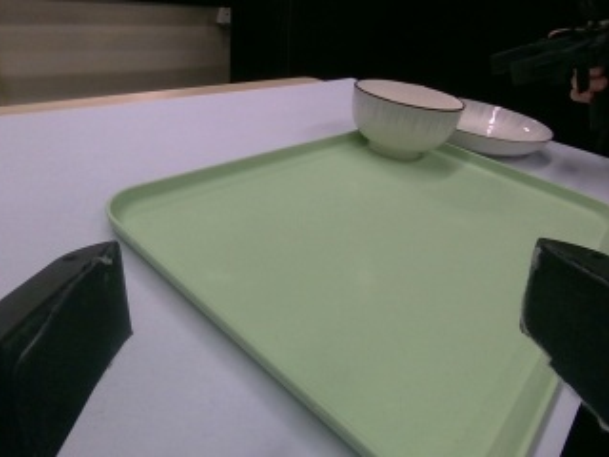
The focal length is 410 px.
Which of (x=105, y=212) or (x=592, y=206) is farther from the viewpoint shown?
(x=592, y=206)

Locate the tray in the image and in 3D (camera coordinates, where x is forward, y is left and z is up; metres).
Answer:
[375, 265], at (0.270, -0.046, -0.024)

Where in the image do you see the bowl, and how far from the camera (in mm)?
[406, 117], 393 mm

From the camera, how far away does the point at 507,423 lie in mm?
183

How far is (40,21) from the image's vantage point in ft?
4.193

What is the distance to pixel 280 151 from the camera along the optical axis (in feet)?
1.261

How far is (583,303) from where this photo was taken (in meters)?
0.080

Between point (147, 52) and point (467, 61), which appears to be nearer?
point (467, 61)

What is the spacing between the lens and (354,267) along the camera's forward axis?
26.5cm

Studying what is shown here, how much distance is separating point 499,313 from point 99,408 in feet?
0.713

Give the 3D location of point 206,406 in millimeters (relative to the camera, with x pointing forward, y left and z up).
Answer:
(172, 42, -75)

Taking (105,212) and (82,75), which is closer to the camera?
(105,212)

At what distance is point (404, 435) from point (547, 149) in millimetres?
512

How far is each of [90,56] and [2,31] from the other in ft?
0.895

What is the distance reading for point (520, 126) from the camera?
561 millimetres

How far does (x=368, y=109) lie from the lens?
1.337 feet

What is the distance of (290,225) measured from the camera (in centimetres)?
29.5

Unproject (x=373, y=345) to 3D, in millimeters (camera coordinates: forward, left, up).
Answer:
(212, -35, -59)

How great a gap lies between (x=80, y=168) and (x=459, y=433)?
0.321m
